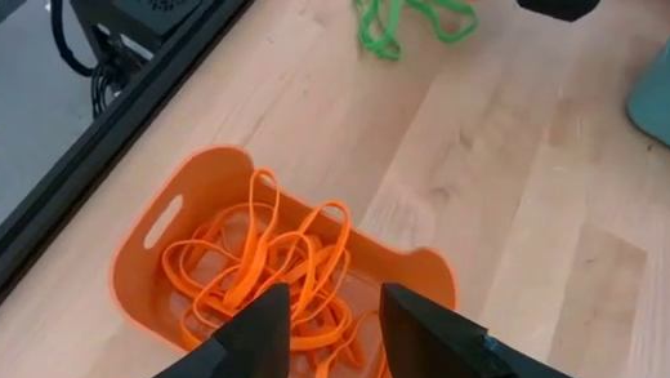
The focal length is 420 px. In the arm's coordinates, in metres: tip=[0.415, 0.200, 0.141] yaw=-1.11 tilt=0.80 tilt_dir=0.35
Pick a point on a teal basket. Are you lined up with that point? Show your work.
Teal basket: at (669, 96)
Where the gripper would land if lowered vertically: (290, 375)
Gap right in the picture ≈ 0.269 m
Gap up in the picture ≈ 0.188 m
Picture right, in the arm's axes = (cos(yaw), sin(yaw)) = (cos(-1.11), sin(-1.11)) = (0.445, -0.896)
Picture up, in the arm's axes = (-sin(yaw), cos(yaw)) = (0.896, 0.445)
Move = gap right · picture right + gap up · picture up = 0.269 · (0.445, -0.896) + 0.188 · (0.896, 0.445) = (0.288, -0.157) m
Target = tip + move = (0.415, 0.200) + (0.288, -0.157) = (0.703, 0.043) m
Distance to move = √(0.288² + (-0.157)²) = 0.328 m
Lined up (within 0.02 m)? 0.328 ≥ 0.02, so no
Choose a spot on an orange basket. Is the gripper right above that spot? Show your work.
Orange basket: at (208, 186)
Where the gripper would land if lowered vertically: (290, 375)
Gap right in the picture ≈ -0.050 m
Gap up in the picture ≈ 0.095 m
Picture right, in the arm's axes = (cos(yaw), sin(yaw)) = (cos(-1.11), sin(-1.11)) = (0.445, -0.896)
Picture up, in the arm's axes = (-sin(yaw), cos(yaw)) = (0.896, 0.445)
Move = gap right · picture right + gap up · picture up = -0.050 · (0.445, -0.896) + 0.095 · (0.896, 0.445) = (0.063, 0.087) m
Target = tip + move = (0.415, 0.200) + (0.063, 0.087) = (0.478, 0.287) m
Distance to move = √(0.063² + 0.087²) = 0.107 m
Lined up (within 0.02 m)? 0.107 ≥ 0.02, so no
